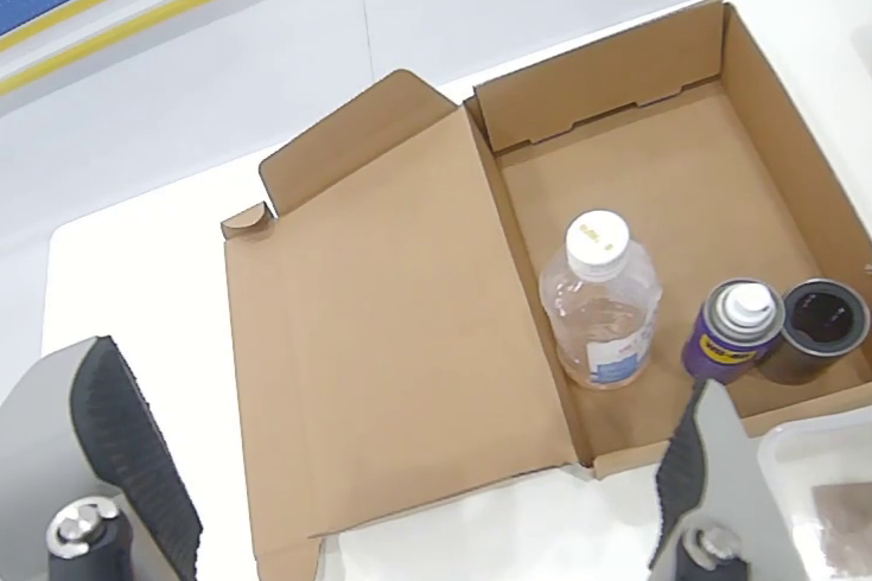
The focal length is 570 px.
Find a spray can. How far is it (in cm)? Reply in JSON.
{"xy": [732, 330], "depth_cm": 32.4}
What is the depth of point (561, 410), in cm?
37.1
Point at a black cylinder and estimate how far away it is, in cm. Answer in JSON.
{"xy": [818, 325], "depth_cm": 35.1}
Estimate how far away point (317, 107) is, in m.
1.695
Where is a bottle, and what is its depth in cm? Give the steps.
Position in the image: (600, 300)
Edge pixels: (548, 316), (660, 281)
Size in the image = √((660 − 548)² + (316 − 281)²) = 117 px
Actual size ≈ 6.4 cm
Distance from the camera = focal length × actual size ÷ size in the image = 570 × 6.4 ÷ 117 = 31.2 cm
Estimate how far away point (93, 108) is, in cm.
202.0
